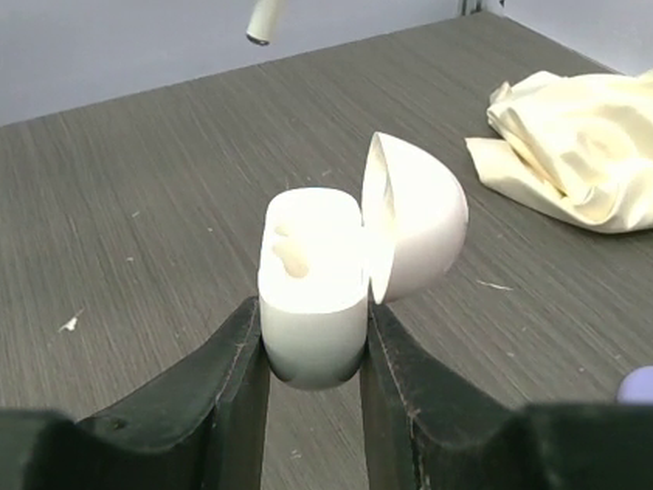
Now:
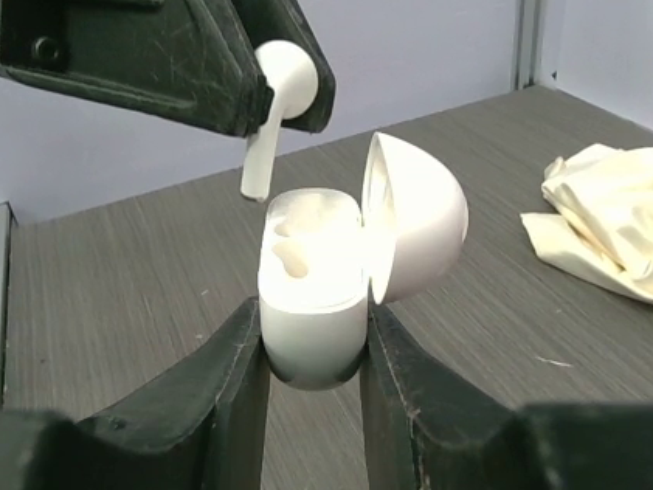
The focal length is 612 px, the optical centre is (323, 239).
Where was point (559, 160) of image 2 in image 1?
[505, 85]
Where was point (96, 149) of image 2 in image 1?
[14, 59]
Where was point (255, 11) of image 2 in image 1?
moved
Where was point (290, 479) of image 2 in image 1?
hidden
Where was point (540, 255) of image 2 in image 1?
[484, 180]
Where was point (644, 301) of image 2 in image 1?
[583, 227]
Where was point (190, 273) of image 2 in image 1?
[119, 194]
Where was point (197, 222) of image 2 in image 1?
[128, 141]
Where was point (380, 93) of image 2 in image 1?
[324, 12]
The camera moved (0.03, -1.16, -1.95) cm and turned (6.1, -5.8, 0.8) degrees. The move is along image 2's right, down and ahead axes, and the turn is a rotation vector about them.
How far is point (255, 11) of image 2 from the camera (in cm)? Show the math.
Match in image 1: it moved, so can't triangulate
Depth: about 13.9 cm
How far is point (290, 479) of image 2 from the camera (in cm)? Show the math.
Match in image 1: hidden, so can't triangulate
Depth: about 37.0 cm
